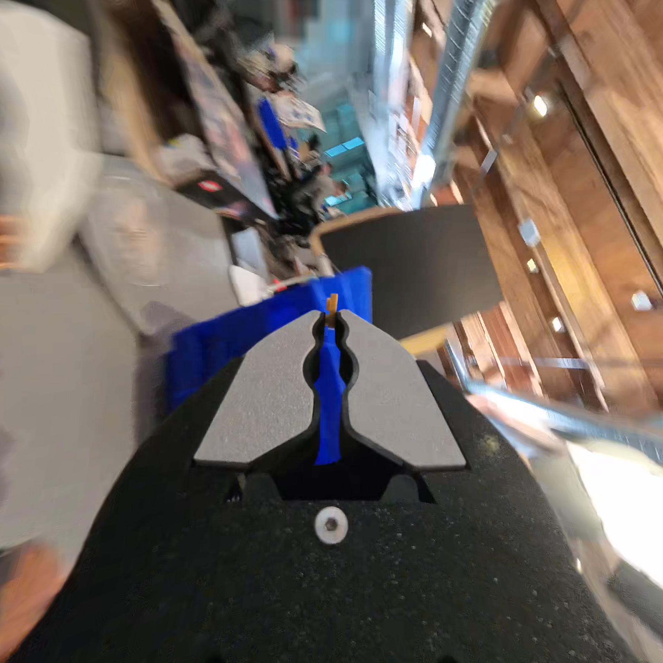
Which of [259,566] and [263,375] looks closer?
[259,566]

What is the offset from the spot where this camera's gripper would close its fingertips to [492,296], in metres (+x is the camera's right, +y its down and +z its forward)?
(0.403, -0.078, 0.552)

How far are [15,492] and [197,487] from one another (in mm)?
187

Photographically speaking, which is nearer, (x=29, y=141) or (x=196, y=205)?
(x=29, y=141)

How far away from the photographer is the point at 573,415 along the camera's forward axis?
290.2 cm

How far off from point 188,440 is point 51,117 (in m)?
0.132

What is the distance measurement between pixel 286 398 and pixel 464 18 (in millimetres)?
3776

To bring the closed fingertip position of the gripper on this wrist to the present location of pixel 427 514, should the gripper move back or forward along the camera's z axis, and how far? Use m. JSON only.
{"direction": "back", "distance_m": 0.093}

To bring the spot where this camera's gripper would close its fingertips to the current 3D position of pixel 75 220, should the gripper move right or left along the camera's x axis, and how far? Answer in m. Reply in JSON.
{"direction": "left", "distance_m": 0.201}

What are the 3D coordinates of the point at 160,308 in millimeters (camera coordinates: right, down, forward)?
(-188, -25, 307)

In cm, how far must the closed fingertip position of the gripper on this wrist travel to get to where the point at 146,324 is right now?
23.0

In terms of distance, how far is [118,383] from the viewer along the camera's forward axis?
0.236 meters

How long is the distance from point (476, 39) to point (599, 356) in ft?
10.780

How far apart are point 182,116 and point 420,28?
612.1 cm

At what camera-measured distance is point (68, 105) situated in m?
0.107

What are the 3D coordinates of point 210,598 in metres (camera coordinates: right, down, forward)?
(-0.018, 0.040, 0.041)

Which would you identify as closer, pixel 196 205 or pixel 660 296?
pixel 196 205

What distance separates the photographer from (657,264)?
234.8 centimetres

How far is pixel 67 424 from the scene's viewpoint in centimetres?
19.0

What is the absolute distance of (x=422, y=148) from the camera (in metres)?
4.153

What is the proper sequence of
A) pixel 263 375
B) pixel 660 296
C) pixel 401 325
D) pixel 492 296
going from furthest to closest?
pixel 660 296, pixel 492 296, pixel 401 325, pixel 263 375

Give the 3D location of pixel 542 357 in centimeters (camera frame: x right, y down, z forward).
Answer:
(308.4, 37.6, 407.0)

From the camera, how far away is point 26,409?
0.172m

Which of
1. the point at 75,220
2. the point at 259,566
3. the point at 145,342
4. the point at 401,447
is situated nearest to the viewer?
the point at 259,566

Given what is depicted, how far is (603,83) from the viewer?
1.949m

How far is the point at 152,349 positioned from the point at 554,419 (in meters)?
4.196

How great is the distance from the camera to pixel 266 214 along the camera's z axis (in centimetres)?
61.2
